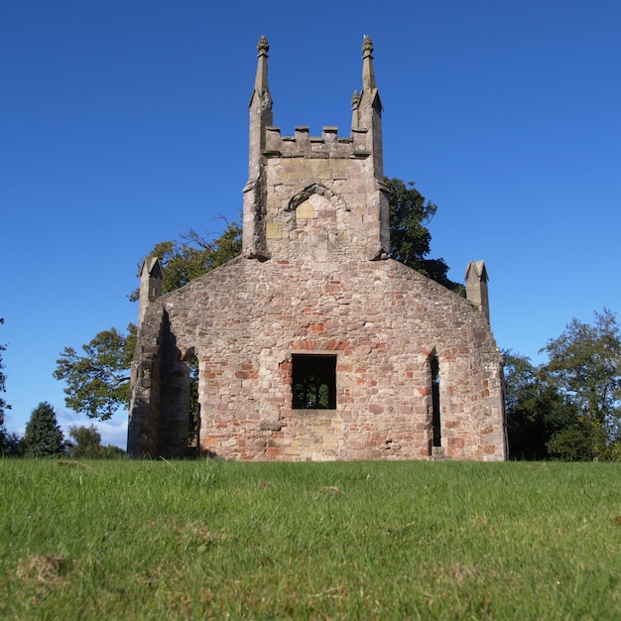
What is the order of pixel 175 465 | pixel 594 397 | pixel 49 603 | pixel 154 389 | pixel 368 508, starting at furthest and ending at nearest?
pixel 594 397, pixel 154 389, pixel 175 465, pixel 368 508, pixel 49 603

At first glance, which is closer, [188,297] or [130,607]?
[130,607]

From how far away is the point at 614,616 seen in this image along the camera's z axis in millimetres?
3463

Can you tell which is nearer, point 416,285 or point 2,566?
point 2,566

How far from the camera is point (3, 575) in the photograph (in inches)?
159

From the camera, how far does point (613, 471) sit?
34.4 ft

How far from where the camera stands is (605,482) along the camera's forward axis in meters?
8.34

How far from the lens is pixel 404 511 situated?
19.8ft

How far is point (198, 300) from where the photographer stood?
703 inches

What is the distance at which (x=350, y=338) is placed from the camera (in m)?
18.0

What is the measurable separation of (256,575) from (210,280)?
46.6ft

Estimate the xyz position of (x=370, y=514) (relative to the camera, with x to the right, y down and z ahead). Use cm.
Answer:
(50, 171, 590)

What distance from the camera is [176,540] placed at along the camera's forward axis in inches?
191

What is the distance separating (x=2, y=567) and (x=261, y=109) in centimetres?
1706

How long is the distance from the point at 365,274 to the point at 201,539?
14.0 metres

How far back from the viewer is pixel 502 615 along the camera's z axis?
3.52 meters

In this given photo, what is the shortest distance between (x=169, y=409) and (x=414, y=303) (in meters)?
6.76

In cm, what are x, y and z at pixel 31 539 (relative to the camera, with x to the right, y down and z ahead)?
(-184, 151, 465)

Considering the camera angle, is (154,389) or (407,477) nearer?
(407,477)

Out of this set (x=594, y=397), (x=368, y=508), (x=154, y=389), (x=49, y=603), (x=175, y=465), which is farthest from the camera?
(x=594, y=397)

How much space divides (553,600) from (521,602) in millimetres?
159

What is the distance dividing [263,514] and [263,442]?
37.7 feet

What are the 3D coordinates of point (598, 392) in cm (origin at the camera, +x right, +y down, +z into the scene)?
(1230, 349, 3006)
